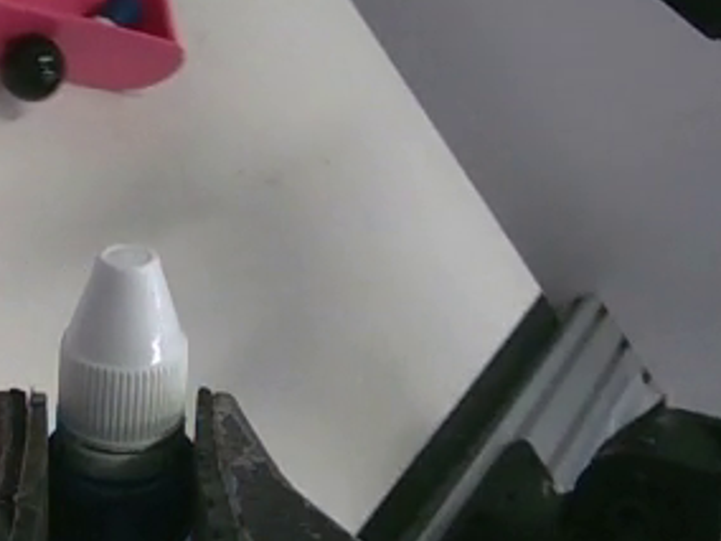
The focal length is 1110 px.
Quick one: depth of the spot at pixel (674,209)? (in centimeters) Close to 84.5 centimeters.
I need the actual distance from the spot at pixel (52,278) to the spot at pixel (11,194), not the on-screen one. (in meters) Around 0.042 meters.
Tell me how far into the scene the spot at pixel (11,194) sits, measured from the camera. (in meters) Roughly 0.474 meters.
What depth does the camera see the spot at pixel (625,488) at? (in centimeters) Approximately 54.4 centimeters.
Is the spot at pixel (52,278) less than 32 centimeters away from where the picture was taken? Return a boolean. false
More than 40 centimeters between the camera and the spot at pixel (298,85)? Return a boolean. true
